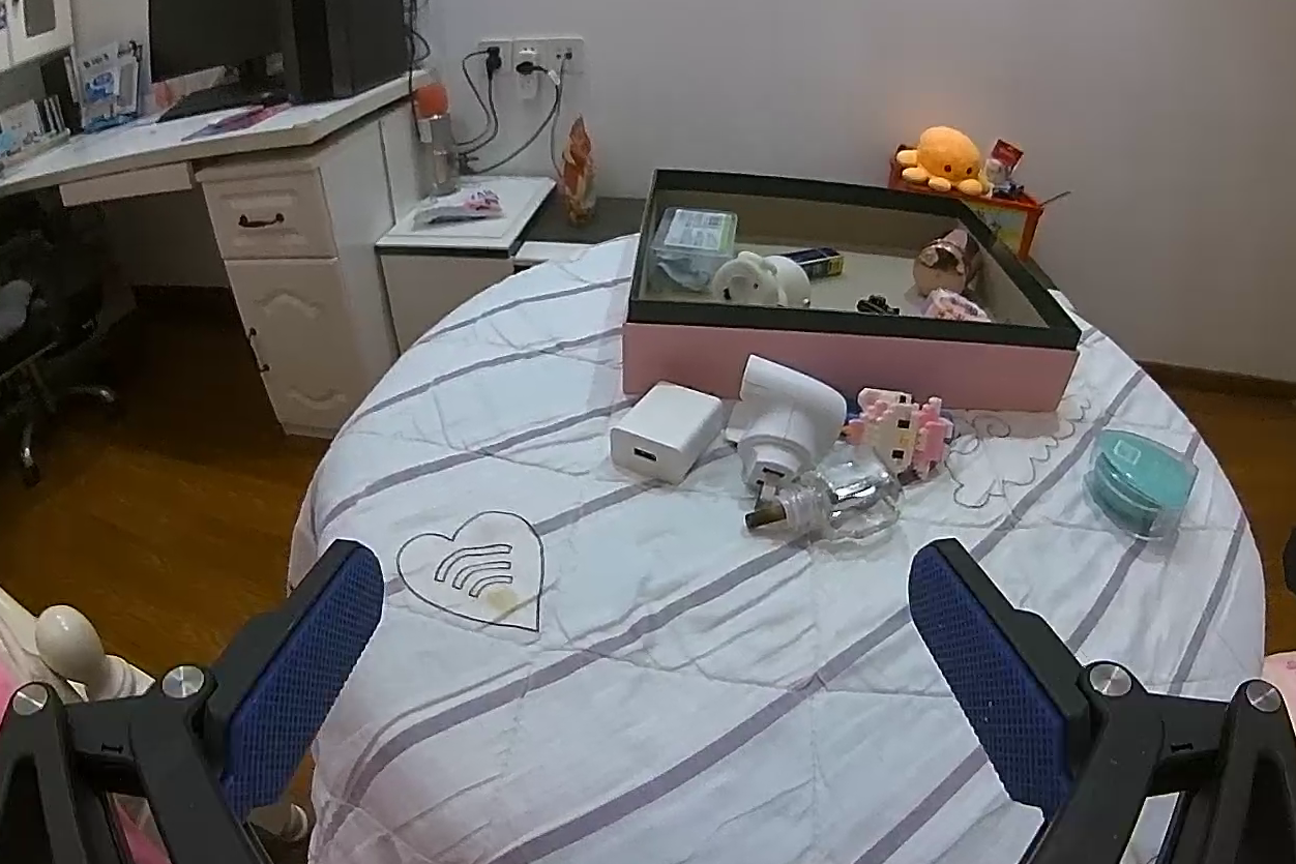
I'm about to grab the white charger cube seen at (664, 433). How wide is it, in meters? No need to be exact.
0.06 m
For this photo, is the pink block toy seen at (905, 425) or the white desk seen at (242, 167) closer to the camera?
the pink block toy
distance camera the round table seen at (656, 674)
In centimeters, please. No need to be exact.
22 cm
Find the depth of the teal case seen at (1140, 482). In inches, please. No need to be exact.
10 in
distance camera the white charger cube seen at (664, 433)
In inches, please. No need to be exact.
12 in
